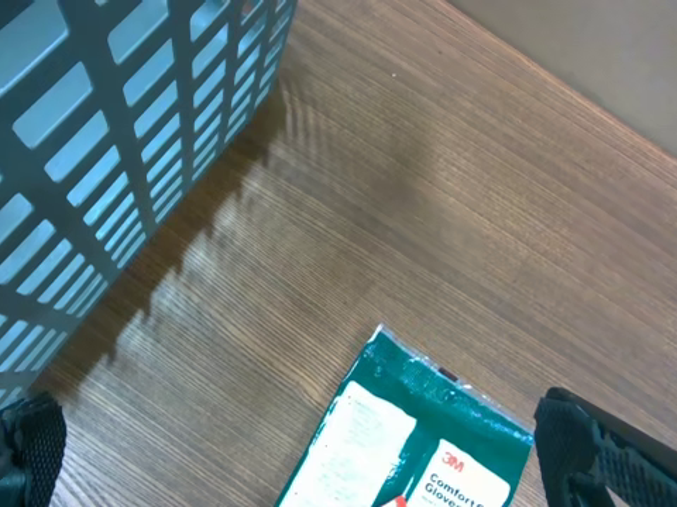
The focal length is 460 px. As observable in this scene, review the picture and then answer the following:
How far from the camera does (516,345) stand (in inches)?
14.21

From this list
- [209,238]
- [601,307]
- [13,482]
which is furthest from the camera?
[601,307]

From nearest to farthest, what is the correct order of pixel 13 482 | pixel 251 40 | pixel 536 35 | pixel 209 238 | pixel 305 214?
pixel 13 482
pixel 251 40
pixel 209 238
pixel 305 214
pixel 536 35

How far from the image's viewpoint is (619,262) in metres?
0.41

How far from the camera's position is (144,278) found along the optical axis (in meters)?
0.32

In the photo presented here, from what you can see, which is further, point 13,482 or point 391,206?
point 391,206

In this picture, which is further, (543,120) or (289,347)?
(543,120)

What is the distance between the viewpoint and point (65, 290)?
0.21m

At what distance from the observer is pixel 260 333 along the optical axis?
32.3cm

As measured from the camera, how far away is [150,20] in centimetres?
14.4

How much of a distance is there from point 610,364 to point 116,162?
1.244 ft

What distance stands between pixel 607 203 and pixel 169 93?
38.9cm

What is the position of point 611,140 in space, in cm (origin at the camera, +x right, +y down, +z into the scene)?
(25.5, -10.7, 44.7)

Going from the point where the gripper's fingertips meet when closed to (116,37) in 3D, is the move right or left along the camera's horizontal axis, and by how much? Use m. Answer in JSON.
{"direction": "left", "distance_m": 0.059}

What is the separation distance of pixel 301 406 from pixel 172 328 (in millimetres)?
104

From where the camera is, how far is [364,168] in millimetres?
383

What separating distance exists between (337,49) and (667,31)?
0.26m

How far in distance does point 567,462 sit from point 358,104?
0.36 metres

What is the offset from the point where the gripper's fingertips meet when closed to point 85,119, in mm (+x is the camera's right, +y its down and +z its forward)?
(-74, -78, 47)

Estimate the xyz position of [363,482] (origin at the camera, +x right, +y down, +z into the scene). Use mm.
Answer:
(15, 146, 293)

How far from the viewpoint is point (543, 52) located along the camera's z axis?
1.484 ft

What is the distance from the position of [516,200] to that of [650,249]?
0.13 meters

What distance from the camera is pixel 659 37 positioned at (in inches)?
15.26

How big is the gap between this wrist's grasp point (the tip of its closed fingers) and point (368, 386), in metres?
0.23

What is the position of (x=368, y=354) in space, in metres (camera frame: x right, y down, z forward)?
(0.021, 0.072, 0.328)

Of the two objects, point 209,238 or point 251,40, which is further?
point 209,238

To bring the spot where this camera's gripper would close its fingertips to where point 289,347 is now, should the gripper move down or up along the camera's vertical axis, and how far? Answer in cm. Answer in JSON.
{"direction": "down", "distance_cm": 3.3}
